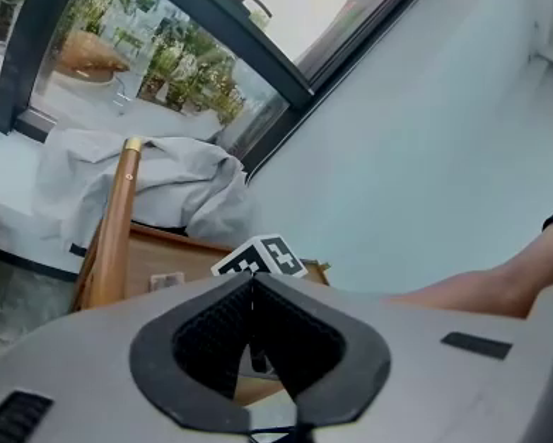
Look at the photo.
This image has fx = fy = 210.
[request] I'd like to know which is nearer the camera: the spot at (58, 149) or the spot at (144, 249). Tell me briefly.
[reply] Going with the spot at (144, 249).
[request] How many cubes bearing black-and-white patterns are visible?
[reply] One such cube is visible.
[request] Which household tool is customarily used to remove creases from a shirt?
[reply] A clothes iron.
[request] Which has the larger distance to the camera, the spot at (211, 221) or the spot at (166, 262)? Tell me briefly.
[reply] Farther: the spot at (211, 221)
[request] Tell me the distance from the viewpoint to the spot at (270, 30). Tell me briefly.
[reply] The depth is 51.3 centimeters.
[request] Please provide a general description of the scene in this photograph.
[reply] The photograph shows a tilted view of a room with a pale wall and dark-framed windows, through which plants are visible. Grey fabric lies near the windows beside brown wooden furniture, and a cube with black-and-white markings is near the centre. The dark jaws of a gripper occupy the foreground, and part of a person's arm is visible at the right.
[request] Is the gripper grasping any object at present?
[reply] No, the gripper does not appear to be grasping anything.
